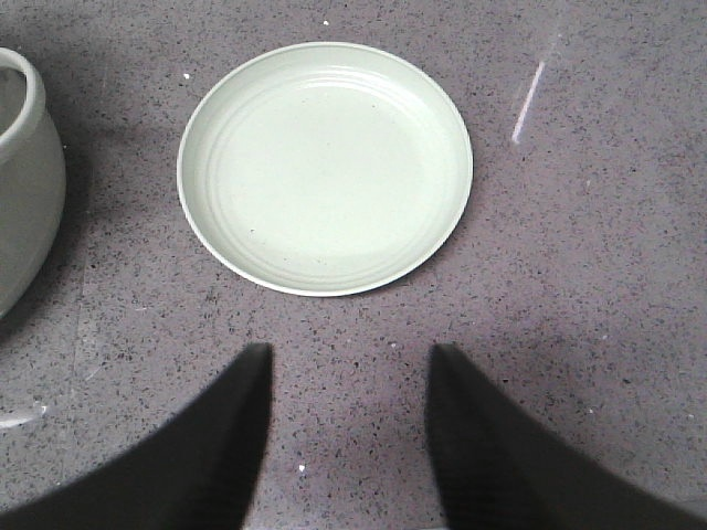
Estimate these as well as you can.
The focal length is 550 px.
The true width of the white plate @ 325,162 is nineteen centimetres.
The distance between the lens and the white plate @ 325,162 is thirty-nine centimetres.
